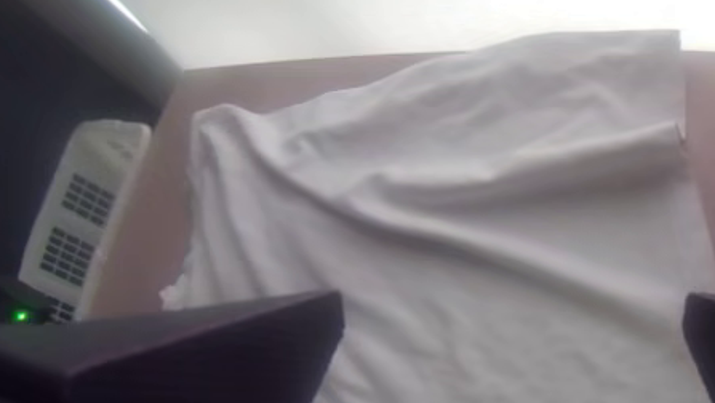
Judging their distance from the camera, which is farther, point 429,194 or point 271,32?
point 271,32

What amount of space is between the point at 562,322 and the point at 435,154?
202 millimetres

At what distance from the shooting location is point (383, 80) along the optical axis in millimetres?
583

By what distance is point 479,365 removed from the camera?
0.396 m

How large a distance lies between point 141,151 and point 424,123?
1.810ft

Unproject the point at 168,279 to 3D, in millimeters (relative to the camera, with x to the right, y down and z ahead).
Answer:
(-252, 101, 688)

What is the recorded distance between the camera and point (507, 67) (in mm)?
492

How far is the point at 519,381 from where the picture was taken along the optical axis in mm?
372

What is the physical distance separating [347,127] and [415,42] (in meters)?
0.283

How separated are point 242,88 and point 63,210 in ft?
2.126

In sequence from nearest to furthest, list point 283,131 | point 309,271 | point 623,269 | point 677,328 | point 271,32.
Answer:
point 677,328
point 623,269
point 309,271
point 283,131
point 271,32

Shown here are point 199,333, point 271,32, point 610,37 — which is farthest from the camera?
point 271,32

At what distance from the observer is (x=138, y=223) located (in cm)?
79.5

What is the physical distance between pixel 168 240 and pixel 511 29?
0.533m

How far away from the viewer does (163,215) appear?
75.6 cm

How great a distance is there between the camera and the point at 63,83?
1.605m

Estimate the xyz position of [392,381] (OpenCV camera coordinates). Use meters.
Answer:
(0.023, 0.146, 0.434)

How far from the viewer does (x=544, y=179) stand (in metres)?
0.424

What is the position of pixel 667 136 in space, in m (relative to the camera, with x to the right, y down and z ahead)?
(0.233, -0.049, 0.367)

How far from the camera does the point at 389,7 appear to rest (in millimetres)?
732

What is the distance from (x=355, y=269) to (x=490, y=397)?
0.178 meters

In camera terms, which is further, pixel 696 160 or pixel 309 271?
pixel 309 271
